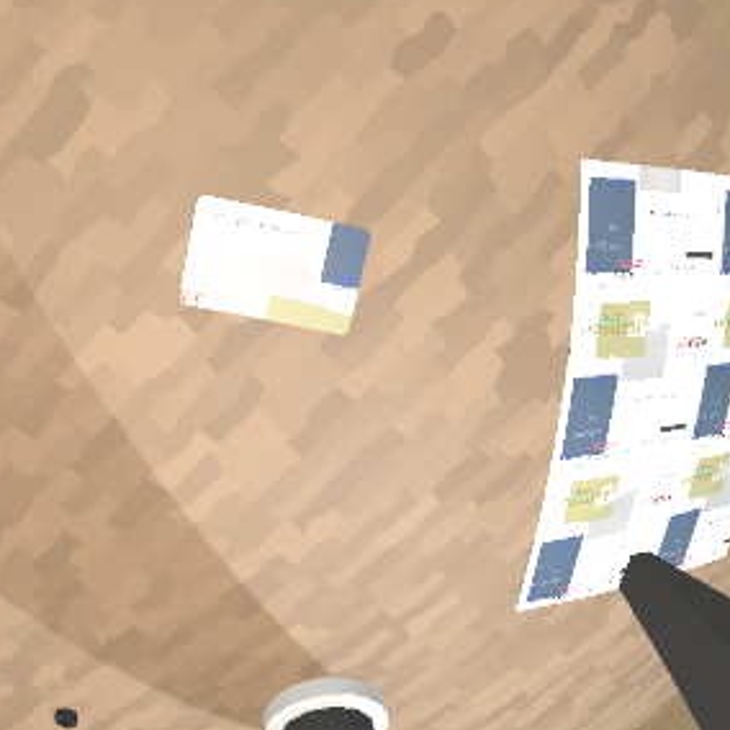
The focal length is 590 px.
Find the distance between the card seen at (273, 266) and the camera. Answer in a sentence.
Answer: The card seen at (273, 266) lies at roughly 11.0 inches from the camera.
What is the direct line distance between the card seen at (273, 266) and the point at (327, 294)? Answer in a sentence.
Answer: The distance from the card seen at (273, 266) to the point at (327, 294) is 1.2 inches.
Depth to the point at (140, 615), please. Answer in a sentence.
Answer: The camera sees the point at (140, 615) at a depth of 13.0 inches.
